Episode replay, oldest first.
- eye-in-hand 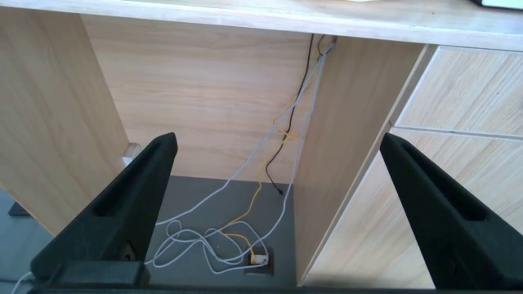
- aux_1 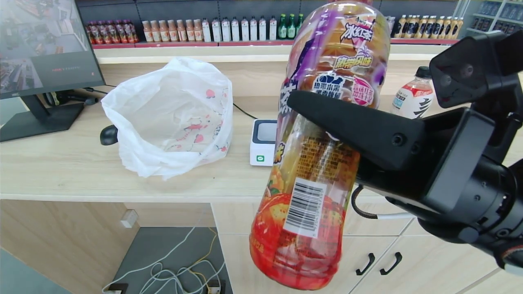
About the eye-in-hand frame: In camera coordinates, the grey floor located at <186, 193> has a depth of 50.2 inches.
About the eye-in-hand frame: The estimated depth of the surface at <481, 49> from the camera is 12.2 inches.
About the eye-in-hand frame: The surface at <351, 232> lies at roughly 25.4 inches from the camera.
